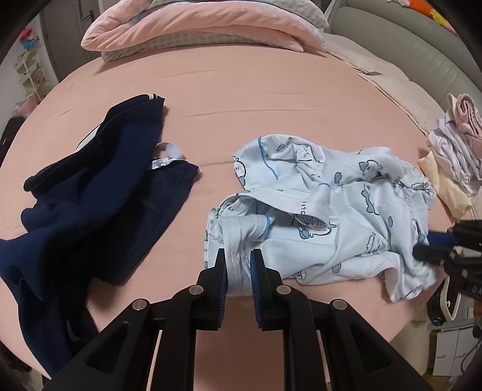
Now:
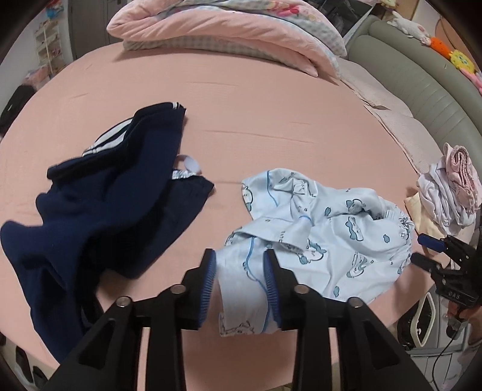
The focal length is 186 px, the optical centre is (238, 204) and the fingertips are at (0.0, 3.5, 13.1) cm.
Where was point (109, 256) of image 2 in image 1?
[94, 265]
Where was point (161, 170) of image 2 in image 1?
[137, 161]
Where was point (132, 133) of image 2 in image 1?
[104, 129]
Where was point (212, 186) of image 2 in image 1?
[196, 169]
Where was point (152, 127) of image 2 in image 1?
[128, 122]
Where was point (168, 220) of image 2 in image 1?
[151, 215]
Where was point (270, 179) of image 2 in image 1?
[264, 146]
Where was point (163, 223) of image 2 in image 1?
[145, 219]
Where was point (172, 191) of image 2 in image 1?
[152, 183]
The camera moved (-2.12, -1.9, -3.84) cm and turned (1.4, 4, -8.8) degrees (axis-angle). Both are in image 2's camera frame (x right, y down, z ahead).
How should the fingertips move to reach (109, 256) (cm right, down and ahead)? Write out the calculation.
Match in image 1: (94, 265)
Lens distortion: too large to triangulate
Estimated depth ≈ 16.7 cm
Right of the camera ≈ -14.6 cm
Down from the camera ≈ 5.9 cm
Offset = (right, down, depth) - fingertips = (-14.6, 5.9, 16.7) - (0.0, 3.5, 13.1) = (-14.6, 2.4, 3.6) cm
Between the fingers? no
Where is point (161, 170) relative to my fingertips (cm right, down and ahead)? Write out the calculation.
Match in image 1: (137, 161)
Lens distortion: too large to triangulate
Estimated depth ≈ 21.7 cm
Right of the camera ≈ -9.8 cm
Down from the camera ≈ -4.3 cm
Offset = (right, down, depth) - fingertips = (-9.8, -4.3, 21.7) - (0.0, 3.5, 13.1) = (-9.8, -7.8, 8.6) cm
Between the fingers? no
